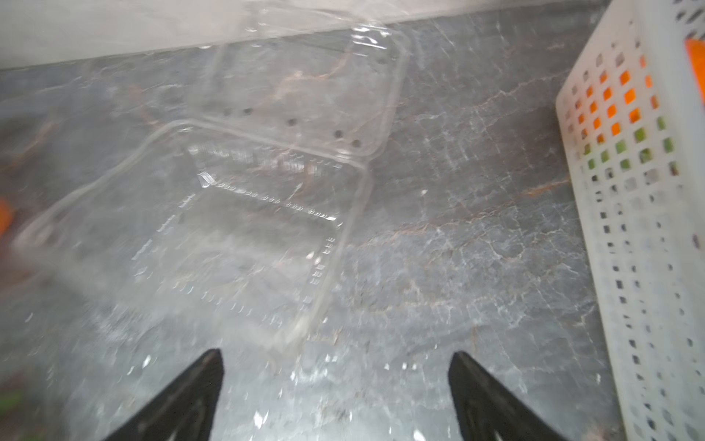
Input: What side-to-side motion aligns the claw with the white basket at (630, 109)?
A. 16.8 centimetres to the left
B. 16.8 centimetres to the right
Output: B.
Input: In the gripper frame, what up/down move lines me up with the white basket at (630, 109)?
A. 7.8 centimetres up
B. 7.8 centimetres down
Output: A.
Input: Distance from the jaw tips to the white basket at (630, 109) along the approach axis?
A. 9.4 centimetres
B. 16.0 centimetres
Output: A.
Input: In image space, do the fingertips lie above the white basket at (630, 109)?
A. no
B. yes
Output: A.
